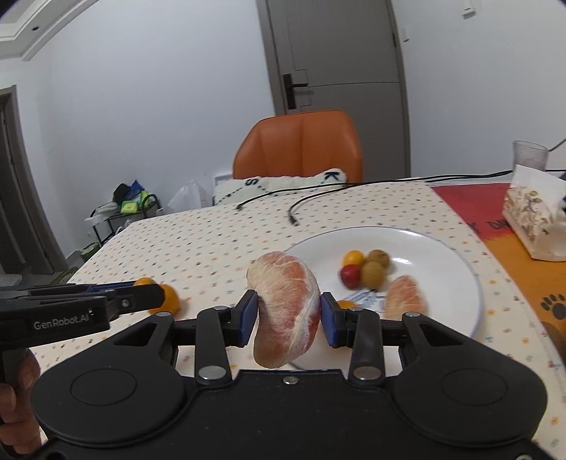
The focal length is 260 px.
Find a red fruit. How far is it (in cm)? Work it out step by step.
Pixel: (350, 275)
Opposite edges: (350, 264), (350, 288)
Span in pixels = 288 - 264 = 24 px
Actual span ≈ 2.5 cm
Distance = focal length · actual span / span in pixels = 260 · 2.5 / 24 = 27.1 cm
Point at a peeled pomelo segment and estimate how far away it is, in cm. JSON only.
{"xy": [287, 289], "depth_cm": 13.7}
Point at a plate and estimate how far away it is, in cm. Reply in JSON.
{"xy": [449, 285], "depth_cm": 21.7}
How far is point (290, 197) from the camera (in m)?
0.561
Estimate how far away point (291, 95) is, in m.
1.526
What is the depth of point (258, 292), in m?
0.143
